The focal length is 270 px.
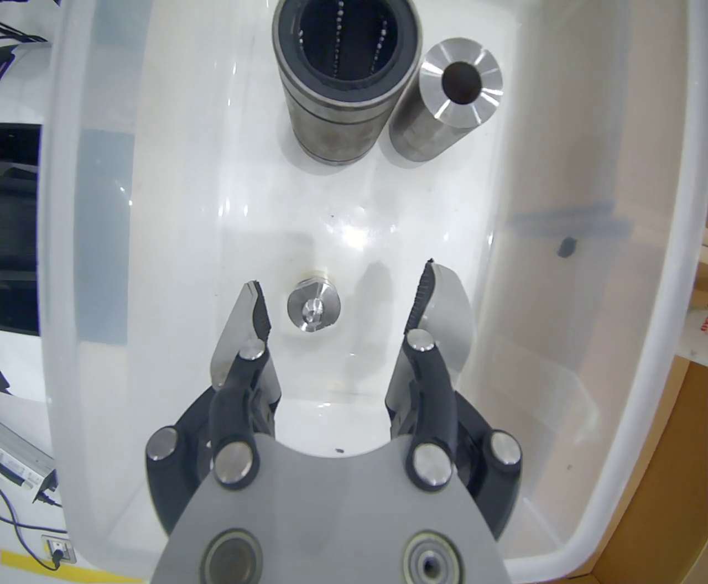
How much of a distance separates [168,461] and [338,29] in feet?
0.513

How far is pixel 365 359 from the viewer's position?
0.590 feet

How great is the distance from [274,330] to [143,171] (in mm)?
120

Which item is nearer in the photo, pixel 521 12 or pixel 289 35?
pixel 289 35

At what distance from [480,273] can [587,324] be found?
0.075 metres

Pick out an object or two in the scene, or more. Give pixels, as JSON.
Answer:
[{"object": "small steel plug", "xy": [313, 308]}]

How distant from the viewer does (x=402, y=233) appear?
0.167m

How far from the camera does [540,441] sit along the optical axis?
12.2 cm

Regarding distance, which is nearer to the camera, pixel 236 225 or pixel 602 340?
pixel 602 340

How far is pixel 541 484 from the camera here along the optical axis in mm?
117

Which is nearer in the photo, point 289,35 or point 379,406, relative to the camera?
point 289,35

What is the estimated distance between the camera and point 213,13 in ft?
0.449

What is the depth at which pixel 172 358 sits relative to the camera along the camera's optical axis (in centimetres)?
16.6

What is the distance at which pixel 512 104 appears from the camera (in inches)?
6.16

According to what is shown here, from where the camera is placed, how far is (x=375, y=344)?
178 mm

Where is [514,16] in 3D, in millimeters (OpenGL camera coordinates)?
(107, 167, -148)

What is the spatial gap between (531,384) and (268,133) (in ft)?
0.657

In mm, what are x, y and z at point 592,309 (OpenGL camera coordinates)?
(104, -12, -104)
